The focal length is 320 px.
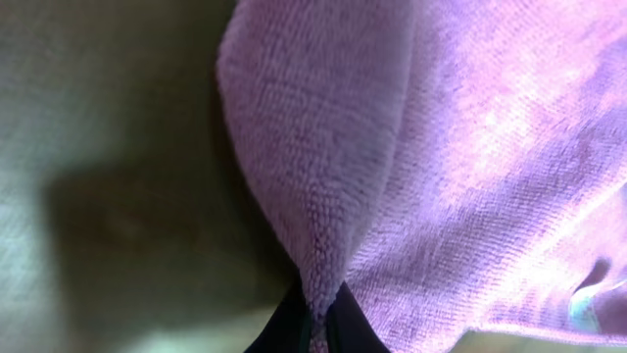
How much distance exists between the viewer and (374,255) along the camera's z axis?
10.9 centimetres

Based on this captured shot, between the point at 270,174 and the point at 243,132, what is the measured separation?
13 mm

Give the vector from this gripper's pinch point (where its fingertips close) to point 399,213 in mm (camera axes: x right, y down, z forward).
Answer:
(30, -21, 15)

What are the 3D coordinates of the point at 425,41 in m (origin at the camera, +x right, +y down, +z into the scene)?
(0.035, -0.043, 0.100)

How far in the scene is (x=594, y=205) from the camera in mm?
157

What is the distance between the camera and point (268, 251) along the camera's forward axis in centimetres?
9.1

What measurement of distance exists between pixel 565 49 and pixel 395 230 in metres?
0.104

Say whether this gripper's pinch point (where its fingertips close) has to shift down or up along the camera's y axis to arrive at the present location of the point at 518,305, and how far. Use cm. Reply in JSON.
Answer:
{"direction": "down", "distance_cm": 2.9}

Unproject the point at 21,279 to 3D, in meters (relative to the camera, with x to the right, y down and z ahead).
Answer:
(-0.064, 0.022, 0.068)

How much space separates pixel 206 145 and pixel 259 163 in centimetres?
1.4

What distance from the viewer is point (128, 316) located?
0.080 meters

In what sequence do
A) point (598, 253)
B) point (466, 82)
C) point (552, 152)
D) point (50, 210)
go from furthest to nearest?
point (598, 253)
point (552, 152)
point (466, 82)
point (50, 210)

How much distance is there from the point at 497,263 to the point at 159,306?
12.9 centimetres

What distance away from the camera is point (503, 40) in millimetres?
113

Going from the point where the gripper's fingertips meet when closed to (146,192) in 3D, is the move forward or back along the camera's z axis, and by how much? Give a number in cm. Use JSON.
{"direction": "back", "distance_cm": 2.1}

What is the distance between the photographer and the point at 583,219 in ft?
0.518

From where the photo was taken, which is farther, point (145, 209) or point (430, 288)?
point (430, 288)

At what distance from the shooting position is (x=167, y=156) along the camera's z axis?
0.073m

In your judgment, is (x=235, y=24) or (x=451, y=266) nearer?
(x=235, y=24)

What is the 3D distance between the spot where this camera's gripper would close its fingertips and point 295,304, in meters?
0.024

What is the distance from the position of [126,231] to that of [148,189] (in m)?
0.011

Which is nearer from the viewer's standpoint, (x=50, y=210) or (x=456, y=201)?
(x=50, y=210)

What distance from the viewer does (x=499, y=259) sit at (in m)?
0.133

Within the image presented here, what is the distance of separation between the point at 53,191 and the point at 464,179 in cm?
12.4

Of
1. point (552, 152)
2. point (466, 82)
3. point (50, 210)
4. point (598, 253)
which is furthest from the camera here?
point (598, 253)

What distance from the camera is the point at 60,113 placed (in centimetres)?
6.3

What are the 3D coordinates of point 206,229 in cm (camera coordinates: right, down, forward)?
(-2.8, 1.4, 8.2)
